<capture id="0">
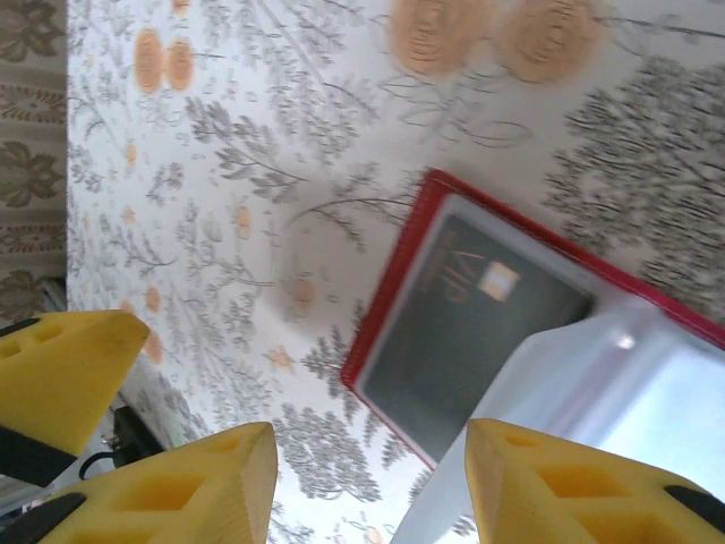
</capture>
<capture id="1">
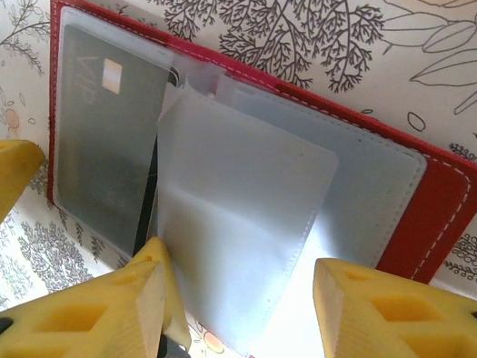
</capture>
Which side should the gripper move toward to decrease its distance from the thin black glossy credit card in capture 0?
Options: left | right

right

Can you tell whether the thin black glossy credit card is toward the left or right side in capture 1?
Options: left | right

left

